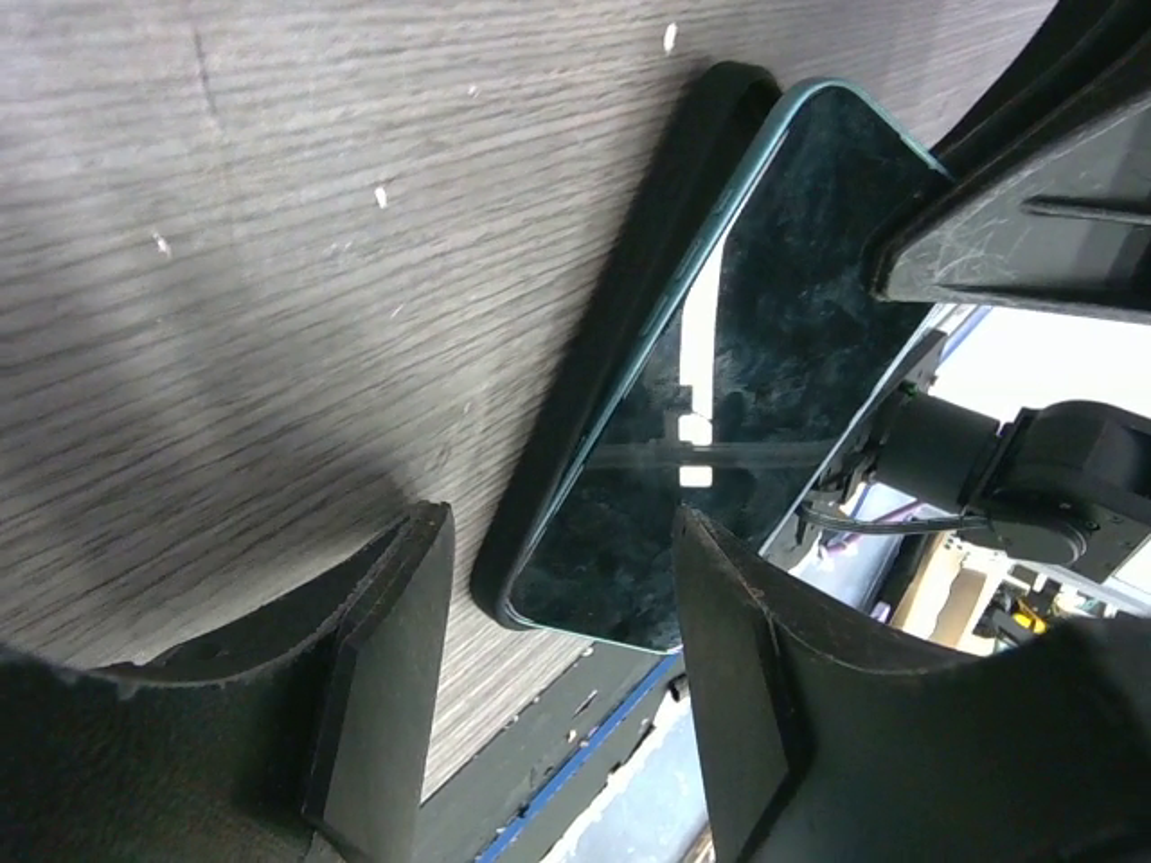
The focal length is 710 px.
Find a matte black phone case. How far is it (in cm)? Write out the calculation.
Location: (716, 121)
Edges: (482, 609), (746, 65)
Span in pixels = √((746 - 482)² + (609 - 65)²) = 605 px
Actual span ≈ 14.4 cm
Distance = focal length · actual span / span in pixels = 710 · 14.4 / 605 = 16.9 cm
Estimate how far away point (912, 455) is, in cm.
41.1
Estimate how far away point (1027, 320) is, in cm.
64.8
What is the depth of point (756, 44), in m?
0.179
